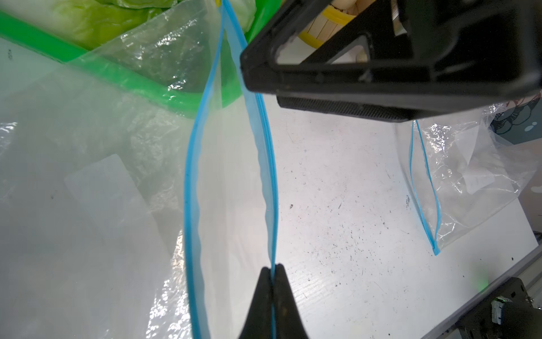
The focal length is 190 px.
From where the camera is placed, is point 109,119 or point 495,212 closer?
point 109,119

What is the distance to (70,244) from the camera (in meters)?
0.188

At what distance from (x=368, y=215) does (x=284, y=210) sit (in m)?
0.145

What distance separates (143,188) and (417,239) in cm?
42.5

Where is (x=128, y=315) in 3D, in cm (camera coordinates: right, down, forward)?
(-14.1, 13.9, 18.9)

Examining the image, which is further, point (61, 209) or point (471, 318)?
point (471, 318)

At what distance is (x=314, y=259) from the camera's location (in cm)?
26.1

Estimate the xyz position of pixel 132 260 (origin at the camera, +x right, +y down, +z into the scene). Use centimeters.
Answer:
(-14.5, 9.3, 20.0)

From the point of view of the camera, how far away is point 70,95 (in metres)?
0.217

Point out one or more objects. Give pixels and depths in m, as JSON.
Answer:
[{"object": "zipper bag", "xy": [117, 205], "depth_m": 0.207}]

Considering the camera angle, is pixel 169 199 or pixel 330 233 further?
pixel 330 233

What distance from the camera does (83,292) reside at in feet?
0.599

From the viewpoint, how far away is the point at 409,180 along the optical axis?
35.3 cm

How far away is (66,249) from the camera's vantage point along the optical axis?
0.611ft

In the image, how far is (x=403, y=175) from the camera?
0.351 m

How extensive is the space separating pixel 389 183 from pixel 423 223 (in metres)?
0.092

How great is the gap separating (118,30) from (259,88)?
0.171 meters

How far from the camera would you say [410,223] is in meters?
0.329
